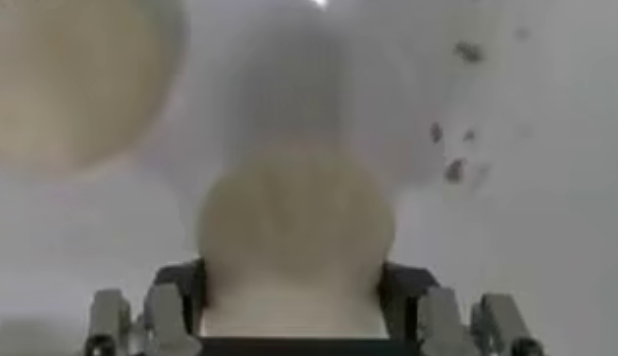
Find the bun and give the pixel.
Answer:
(296,223)

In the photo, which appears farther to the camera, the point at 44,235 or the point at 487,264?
the point at 487,264

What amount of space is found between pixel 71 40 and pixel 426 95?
16.8 centimetres

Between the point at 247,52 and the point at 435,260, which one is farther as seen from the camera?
the point at 435,260

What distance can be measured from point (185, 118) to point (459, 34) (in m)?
0.14

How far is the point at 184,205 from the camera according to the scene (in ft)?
0.93

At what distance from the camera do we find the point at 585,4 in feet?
1.13

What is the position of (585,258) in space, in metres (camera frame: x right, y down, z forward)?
(0.142, 0.041, 0.350)

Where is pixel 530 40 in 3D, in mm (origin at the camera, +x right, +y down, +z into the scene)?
(113, -71, 335)

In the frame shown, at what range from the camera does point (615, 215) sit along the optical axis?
0.35 metres

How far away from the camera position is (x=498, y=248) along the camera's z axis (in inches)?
13.15

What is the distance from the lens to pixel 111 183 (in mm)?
272

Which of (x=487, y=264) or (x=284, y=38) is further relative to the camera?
(x=487, y=264)

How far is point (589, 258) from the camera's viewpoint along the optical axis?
0.35 m

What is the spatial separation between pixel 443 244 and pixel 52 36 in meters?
0.21

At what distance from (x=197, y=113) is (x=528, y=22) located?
0.584 ft

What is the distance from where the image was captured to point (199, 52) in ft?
0.90

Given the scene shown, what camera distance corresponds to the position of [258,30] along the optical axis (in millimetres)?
278
